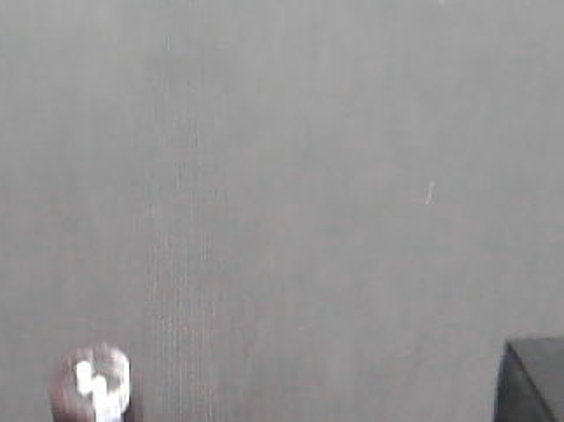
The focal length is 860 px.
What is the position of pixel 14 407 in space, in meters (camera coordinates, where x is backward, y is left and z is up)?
(-0.343, 0.108, -0.079)

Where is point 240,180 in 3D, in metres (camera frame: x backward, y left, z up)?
(-0.462, 0.023, 0.016)

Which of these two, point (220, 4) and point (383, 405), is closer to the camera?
point (383, 405)

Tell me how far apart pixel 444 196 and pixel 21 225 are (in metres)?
0.221

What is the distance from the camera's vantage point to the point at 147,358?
0.367 meters

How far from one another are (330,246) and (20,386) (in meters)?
0.163

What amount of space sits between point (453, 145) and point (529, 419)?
40.1cm

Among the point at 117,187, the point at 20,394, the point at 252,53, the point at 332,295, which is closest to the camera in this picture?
the point at 20,394

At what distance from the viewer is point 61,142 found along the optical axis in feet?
1.561

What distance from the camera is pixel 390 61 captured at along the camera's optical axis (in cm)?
56.5

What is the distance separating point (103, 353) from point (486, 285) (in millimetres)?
191

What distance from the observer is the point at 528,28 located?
60.9cm

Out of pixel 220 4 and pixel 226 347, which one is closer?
pixel 226 347

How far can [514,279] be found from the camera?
422mm

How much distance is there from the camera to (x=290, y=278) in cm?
41.1

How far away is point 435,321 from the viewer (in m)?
0.398

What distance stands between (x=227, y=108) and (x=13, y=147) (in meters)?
0.129

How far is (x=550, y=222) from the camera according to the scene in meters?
0.456

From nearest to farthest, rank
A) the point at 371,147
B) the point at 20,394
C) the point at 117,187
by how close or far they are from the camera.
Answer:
the point at 20,394, the point at 117,187, the point at 371,147

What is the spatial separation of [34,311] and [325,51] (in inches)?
11.01

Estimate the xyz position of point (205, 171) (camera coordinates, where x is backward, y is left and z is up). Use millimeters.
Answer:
(-466, 42, 21)

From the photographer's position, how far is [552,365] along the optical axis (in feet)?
0.377

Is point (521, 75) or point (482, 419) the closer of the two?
point (482, 419)
